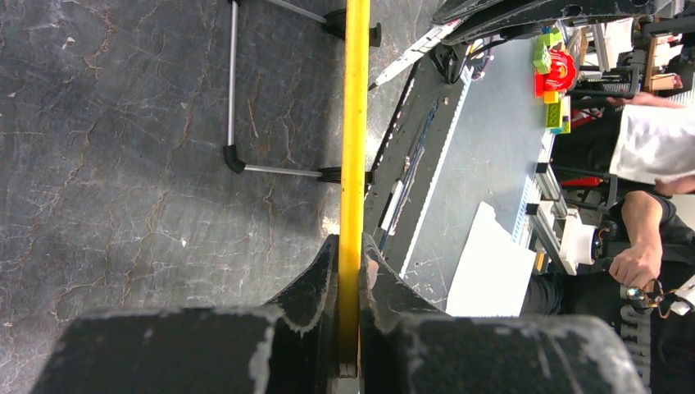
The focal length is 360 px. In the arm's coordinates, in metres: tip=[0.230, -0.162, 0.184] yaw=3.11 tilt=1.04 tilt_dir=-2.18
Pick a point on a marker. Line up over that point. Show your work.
Marker: at (440, 30)
Spot straight below the gripper: (195, 210)
Offset right in the picture: about 0.115 m
Offset up in the picture: about 0.126 m
Picture right, in the arm's axes = (cos(yaw), sin(yaw)) = (cos(3.11), sin(3.11)) = (-1.000, 0.032)
Picture up, in the arm's axes = (-sin(yaw), cos(yaw)) = (-0.032, -1.000)
Move = offset right * picture right + offset up * picture up = 0.115 * (-1.000, 0.032) + 0.126 * (-0.032, -1.000) = (-0.119, -0.122) m
New position = tip + move = (0.230, -0.162) + (-0.119, -0.122) = (0.111, -0.284) m
Length of the move = sqrt((-0.119)^2 + (-0.122)^2) = 0.170 m
Lined up before moving (within 0.02 m)? 0.170 >= 0.02, so no
